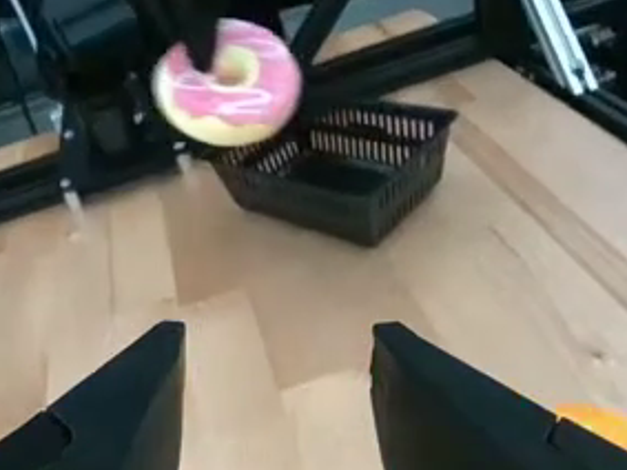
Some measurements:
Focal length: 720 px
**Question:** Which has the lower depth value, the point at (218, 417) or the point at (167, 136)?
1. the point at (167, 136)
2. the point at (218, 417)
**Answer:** 2

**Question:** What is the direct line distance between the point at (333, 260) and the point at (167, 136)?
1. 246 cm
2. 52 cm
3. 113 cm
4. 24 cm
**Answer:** 4

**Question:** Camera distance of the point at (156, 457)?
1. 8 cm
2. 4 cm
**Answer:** 1

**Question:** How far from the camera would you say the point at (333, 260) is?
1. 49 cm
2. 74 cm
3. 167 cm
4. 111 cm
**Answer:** 1

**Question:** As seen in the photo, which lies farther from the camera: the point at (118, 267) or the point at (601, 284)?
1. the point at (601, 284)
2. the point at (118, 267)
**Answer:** 2

